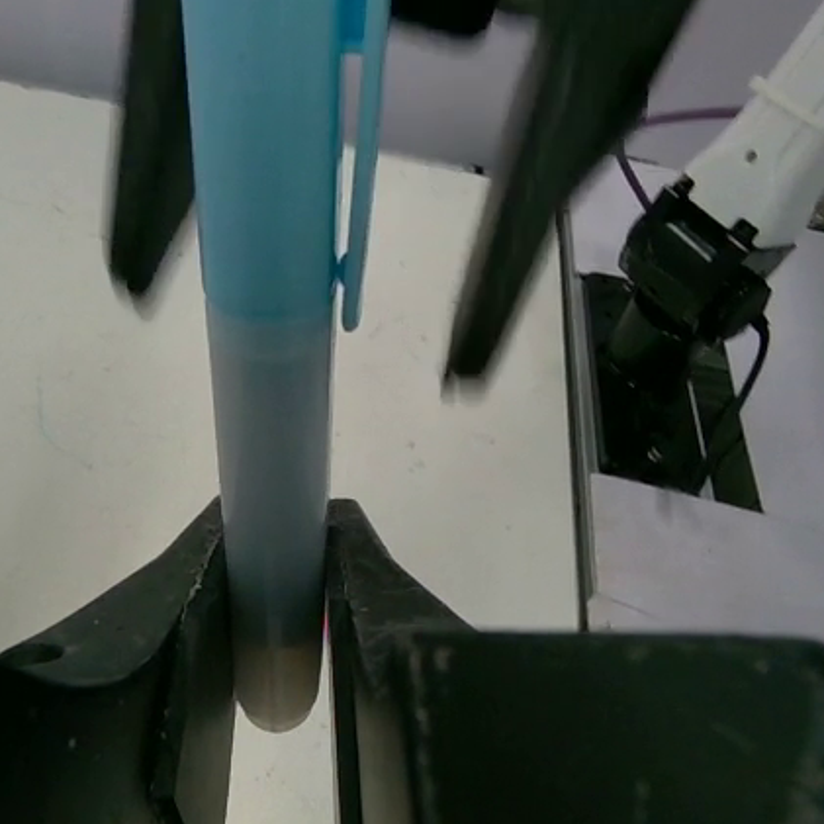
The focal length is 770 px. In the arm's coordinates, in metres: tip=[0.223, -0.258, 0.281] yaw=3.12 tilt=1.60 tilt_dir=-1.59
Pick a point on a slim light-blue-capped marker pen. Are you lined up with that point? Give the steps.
Slim light-blue-capped marker pen: pixel (274, 18)
Where the gripper would land if it went straight down: (286, 514)
Gap right in the picture ~ -0.007 m
Gap up in the picture ~ -0.010 m, ignoring height (the point only appears above the landing spot because of the viewpoint)
Picture right, in the arm's axes = (cos(yaw), sin(yaw)) = (cos(3.12), sin(3.12)) = (-1.000, 0.022)
Picture up, in the arm's axes = (-sin(yaw), cos(yaw)) = (-0.022, -1.000)
Move = gap right * picture right + gap up * picture up = -0.007 * (-1.000, 0.022) + (-0.010) * (-0.022, -1.000) = (0.007, 0.010) m
New position = tip + move = (0.223, -0.258) + (0.007, 0.010) = (0.230, -0.248) m
Length of the move = sqrt(0.007**2 + 0.010**2) = 0.012 m
Lined up (within 0.02 m)? 0.012 < 0.02, so yes
